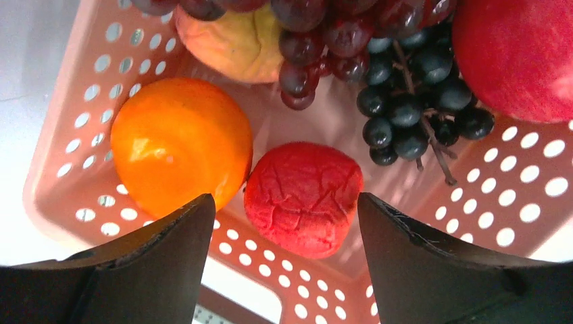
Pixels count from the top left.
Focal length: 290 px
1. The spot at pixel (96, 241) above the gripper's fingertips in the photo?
No
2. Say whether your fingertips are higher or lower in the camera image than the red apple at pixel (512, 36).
Lower
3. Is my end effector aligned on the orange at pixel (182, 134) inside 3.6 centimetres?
No
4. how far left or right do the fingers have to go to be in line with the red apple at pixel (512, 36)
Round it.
Right by 8 centimetres
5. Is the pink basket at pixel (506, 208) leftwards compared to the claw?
No
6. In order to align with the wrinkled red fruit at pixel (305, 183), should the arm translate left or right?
Right
